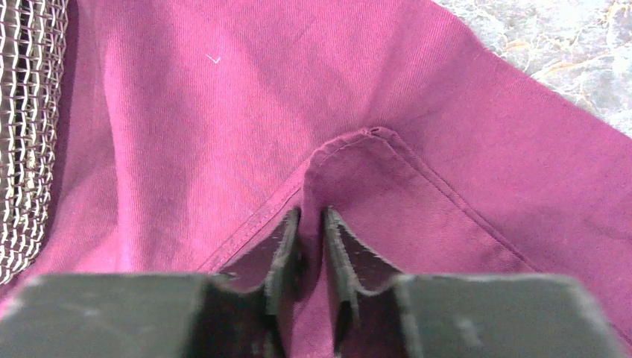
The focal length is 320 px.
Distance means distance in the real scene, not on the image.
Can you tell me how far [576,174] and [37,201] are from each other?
250 millimetres

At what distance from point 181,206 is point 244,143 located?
4.4 centimetres

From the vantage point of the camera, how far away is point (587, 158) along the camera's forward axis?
0.143 metres

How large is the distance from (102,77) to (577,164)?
0.713 ft

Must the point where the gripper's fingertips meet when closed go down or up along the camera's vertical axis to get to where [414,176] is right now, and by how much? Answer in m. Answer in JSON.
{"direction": "up", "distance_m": 0.018}

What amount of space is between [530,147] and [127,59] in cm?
18.0

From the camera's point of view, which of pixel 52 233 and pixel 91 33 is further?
pixel 52 233

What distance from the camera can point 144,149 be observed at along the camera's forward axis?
143mm

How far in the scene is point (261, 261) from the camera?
0.087 metres

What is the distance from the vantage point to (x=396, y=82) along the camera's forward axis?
0.137 m

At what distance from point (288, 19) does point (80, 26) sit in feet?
0.300

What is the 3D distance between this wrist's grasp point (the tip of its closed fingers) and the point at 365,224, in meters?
0.027

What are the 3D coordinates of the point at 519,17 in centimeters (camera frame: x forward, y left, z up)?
(13.3, -8.6, 6.8)

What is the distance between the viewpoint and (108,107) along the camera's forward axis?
0.141 m

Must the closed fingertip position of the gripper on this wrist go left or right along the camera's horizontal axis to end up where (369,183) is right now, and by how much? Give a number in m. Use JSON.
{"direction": "right", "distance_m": 0.027}

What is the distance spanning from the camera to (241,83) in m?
0.141

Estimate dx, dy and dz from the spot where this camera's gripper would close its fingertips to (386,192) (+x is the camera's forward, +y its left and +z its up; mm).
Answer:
(2, -35, 11)

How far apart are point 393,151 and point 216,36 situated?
0.298 ft

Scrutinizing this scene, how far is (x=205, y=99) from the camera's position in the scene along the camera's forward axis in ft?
0.472

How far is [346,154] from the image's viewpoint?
0.145 m

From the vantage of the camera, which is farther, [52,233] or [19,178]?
[52,233]

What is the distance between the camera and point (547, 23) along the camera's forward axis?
0.438 feet

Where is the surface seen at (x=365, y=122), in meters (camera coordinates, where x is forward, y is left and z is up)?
(0.143, -0.023, 0.025)

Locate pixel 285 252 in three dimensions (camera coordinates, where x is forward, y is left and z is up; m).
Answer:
(0.094, 0.008, -0.021)
